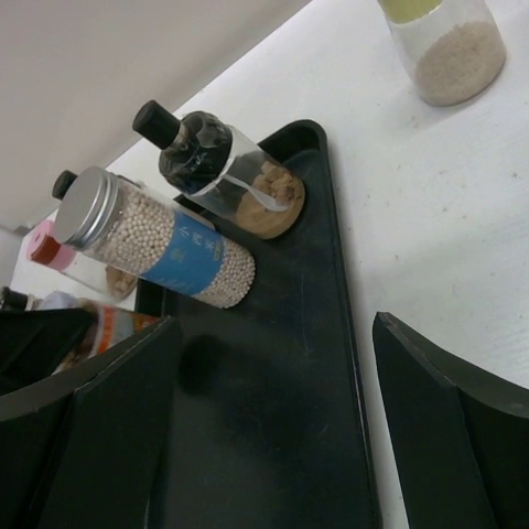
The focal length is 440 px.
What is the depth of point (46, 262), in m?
0.44
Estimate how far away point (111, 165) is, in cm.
67.3
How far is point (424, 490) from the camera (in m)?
0.09
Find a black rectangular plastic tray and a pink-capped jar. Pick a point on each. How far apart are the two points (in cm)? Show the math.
Black rectangular plastic tray: pixel (268, 451), depth: about 30.4 cm
Pink-capped jar: pixel (106, 280), depth: about 48.7 cm
Gap across the image: about 22.4 cm
Depth gap = 48.7 - 30.4 = 18.3 cm
Straight-line distance = sqrt(gap across the image^2 + depth gap^2) = sqrt(22.4^2 + 18.3^2) = 28.9 cm
